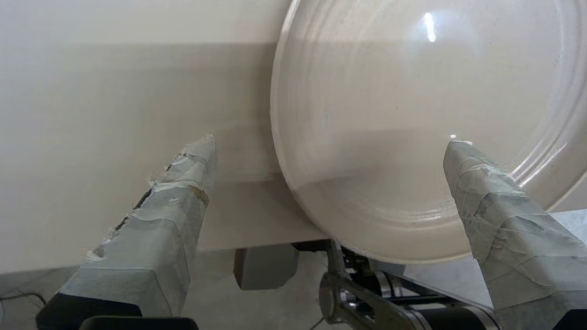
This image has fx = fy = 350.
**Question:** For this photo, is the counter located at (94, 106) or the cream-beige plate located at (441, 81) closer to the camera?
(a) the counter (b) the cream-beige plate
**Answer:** a

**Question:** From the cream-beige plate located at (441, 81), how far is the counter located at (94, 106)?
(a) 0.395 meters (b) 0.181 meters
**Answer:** b

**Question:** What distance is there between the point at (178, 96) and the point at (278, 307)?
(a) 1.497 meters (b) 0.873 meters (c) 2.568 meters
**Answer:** a

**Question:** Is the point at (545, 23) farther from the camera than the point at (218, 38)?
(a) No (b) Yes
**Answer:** b

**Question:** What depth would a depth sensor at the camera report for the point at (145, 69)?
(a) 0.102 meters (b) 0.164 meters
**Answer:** b

